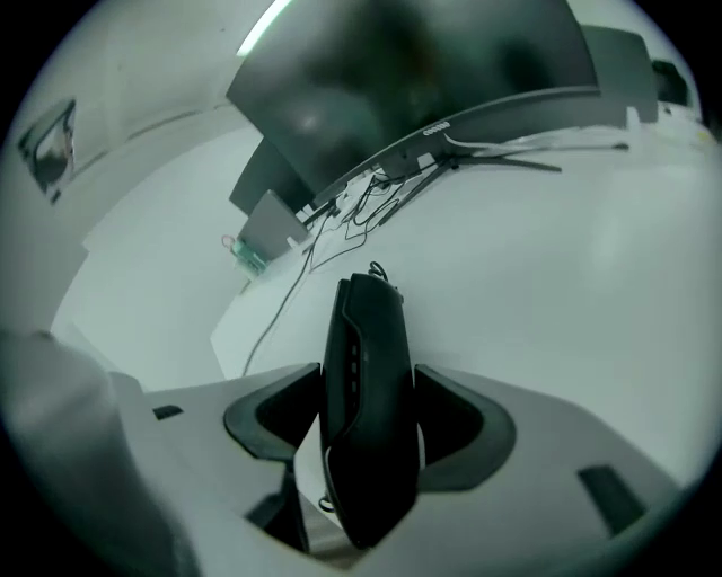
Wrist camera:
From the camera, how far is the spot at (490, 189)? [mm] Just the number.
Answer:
215
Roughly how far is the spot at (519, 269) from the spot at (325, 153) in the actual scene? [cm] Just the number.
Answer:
40.6
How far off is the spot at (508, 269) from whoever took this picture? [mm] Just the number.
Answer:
138
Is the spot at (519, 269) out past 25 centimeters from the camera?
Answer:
no
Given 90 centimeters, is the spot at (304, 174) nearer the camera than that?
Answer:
yes
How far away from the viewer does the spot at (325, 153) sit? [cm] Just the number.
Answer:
31.6
